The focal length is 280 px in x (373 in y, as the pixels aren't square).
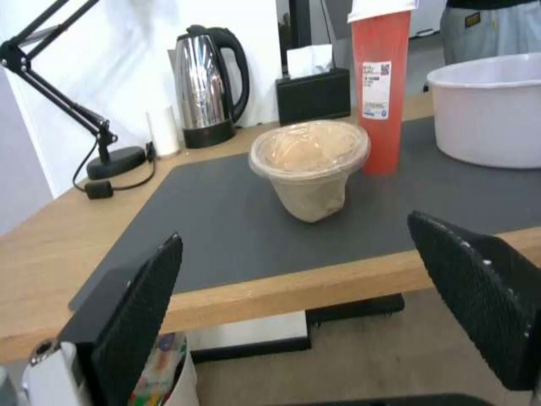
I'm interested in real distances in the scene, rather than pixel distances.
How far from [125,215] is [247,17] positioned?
584 millimetres

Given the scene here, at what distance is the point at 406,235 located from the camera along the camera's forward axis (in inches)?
12.48

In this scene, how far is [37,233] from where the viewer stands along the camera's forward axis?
521 mm

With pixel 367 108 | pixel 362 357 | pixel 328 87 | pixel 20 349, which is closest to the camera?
pixel 20 349

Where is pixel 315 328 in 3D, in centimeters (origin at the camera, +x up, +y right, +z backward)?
(-42.5, 21.1, -128.6)

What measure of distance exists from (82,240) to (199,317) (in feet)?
0.979

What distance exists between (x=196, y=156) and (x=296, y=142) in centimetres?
37.5

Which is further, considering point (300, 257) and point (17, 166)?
point (17, 166)

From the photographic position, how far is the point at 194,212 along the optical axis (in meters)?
0.451

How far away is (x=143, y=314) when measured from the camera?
0.296 feet

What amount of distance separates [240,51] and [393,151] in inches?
21.23

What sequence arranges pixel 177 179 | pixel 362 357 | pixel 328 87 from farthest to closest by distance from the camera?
pixel 362 357 → pixel 328 87 → pixel 177 179

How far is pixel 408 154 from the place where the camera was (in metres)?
0.495

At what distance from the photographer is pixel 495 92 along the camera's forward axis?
1.154 ft

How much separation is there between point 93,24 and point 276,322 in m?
1.047

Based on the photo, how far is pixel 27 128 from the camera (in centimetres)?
94.8

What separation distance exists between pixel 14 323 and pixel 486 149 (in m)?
0.626

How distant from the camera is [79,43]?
0.866 m

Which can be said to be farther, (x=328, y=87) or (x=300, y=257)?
(x=328, y=87)

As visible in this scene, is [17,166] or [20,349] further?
[17,166]

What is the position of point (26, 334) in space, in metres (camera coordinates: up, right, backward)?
(-0.107, -0.271, -0.309)

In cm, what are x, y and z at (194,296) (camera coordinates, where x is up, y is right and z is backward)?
(-7.4, -8.2, -30.2)

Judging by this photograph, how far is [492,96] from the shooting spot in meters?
0.356
